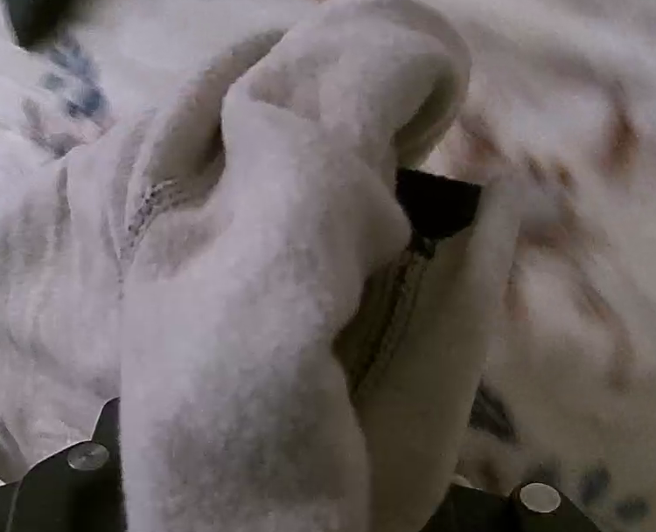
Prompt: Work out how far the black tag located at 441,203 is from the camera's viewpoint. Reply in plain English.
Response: The camera sees the black tag located at 441,203 at a depth of 90 millimetres.

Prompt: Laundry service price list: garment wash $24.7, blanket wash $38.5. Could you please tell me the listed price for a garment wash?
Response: The listed price for a garment wash is $24.7.

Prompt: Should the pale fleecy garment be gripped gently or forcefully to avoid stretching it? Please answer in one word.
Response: Gently

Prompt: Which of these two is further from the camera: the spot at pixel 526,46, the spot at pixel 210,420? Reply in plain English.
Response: Looking at the spot at pixel 526,46 and the spot at pixel 210,420, the one further back is the spot at pixel 526,46.

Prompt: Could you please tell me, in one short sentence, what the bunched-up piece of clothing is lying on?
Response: It is lying on a light-coloured fabric with a printed pattern.

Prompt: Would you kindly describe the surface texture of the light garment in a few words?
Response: Soft, fuzzy and fleecy

